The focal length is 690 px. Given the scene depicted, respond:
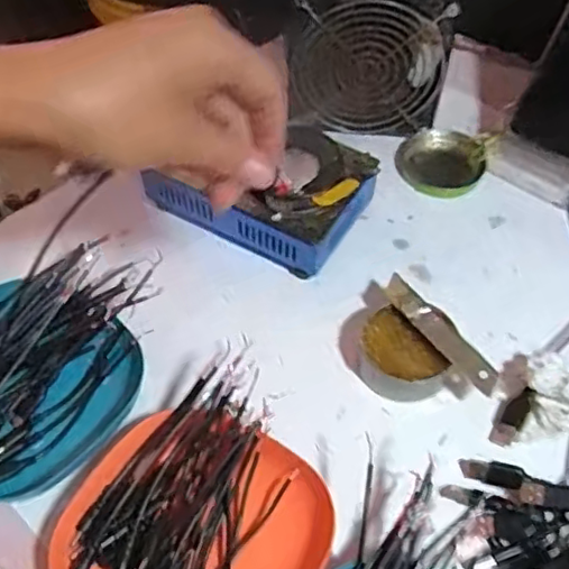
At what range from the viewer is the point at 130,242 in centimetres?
52.1

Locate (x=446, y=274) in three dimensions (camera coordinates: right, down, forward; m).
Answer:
(0.118, -0.006, 0.512)

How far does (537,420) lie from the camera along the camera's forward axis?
0.423 m

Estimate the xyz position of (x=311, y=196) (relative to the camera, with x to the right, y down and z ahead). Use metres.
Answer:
(0.018, -0.058, 0.482)

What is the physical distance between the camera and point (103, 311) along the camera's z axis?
1.467 feet

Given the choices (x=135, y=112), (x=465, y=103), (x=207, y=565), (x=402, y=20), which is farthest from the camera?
(x=465, y=103)

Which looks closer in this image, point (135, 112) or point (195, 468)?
point (135, 112)

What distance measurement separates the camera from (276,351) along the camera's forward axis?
0.462 m

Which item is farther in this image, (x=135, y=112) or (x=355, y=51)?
(x=355, y=51)

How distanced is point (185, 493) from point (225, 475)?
25mm

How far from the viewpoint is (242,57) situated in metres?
0.314

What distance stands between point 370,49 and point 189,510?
348 millimetres

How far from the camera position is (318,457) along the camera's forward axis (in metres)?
0.420

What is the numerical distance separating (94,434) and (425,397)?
21.4cm

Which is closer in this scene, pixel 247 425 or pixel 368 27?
pixel 247 425

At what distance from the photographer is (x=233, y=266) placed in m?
0.511

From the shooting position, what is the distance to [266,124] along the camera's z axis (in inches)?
13.30

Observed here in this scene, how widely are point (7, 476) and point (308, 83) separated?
348 mm

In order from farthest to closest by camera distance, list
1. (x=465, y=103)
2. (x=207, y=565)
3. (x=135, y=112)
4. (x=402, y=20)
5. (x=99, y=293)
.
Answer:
(x=465, y=103) > (x=402, y=20) > (x=99, y=293) > (x=207, y=565) > (x=135, y=112)

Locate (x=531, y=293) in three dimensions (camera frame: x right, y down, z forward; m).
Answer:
(0.177, 0.008, 0.500)

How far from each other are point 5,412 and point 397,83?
1.218 feet

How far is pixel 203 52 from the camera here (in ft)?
0.983

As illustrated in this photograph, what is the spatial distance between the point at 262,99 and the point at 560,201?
0.311m
